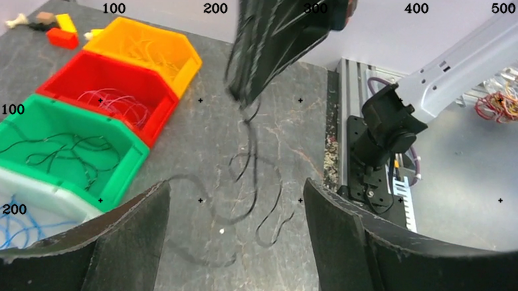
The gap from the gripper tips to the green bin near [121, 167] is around 0.31m.
